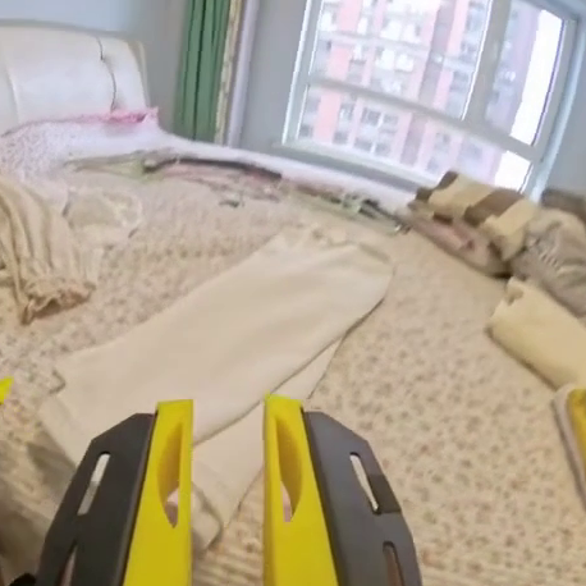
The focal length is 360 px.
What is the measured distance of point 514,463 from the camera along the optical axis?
0.35 metres

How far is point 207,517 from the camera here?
0.20 m

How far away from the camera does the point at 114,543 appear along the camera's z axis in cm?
5.3

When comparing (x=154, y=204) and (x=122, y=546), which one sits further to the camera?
(x=154, y=204)

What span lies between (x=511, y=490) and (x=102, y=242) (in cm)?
68.7

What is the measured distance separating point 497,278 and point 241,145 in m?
2.16

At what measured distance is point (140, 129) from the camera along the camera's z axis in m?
1.75

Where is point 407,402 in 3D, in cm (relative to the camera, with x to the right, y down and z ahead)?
(13.6, 11.9, 39.8)

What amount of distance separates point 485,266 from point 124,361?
974 mm

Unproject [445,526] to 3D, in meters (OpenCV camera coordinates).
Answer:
(0.143, 0.188, 0.255)

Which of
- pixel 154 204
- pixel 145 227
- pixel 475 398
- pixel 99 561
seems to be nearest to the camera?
pixel 99 561

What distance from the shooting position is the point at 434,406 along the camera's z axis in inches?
15.87

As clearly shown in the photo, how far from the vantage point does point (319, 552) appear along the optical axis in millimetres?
59

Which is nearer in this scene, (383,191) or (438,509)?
(438,509)

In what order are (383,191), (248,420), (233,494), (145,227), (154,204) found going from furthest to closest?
(383,191), (154,204), (145,227), (248,420), (233,494)

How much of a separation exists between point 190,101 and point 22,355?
2.57m

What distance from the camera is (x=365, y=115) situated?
2.65 m

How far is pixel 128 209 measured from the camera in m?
0.74

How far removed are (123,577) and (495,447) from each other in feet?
1.44

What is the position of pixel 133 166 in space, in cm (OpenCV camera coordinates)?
(-53.1, -47.3, 119.0)

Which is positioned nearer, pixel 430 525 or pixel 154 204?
pixel 430 525

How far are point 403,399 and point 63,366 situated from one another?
0.38 metres

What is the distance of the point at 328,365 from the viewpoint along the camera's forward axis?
1.369 feet
